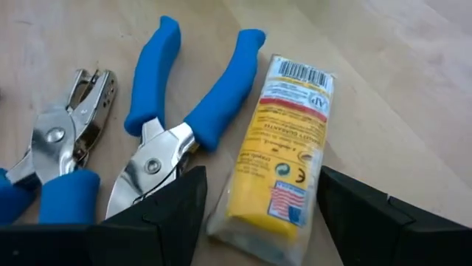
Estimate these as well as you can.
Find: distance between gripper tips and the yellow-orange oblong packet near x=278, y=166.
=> 0.029 m
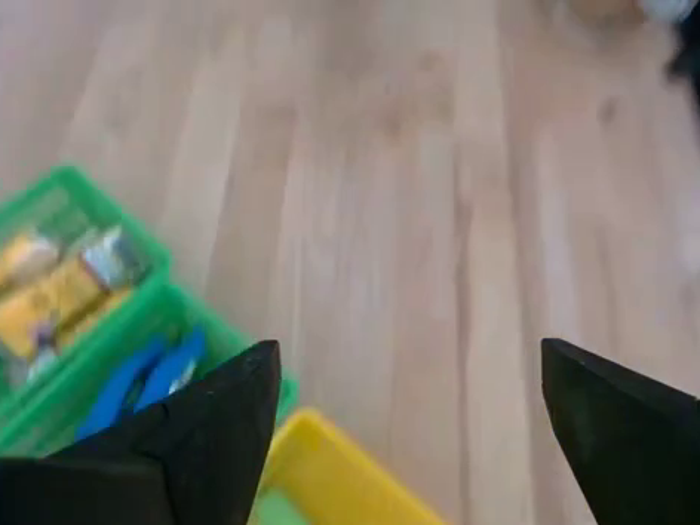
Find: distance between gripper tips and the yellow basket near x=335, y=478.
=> 0.213 m
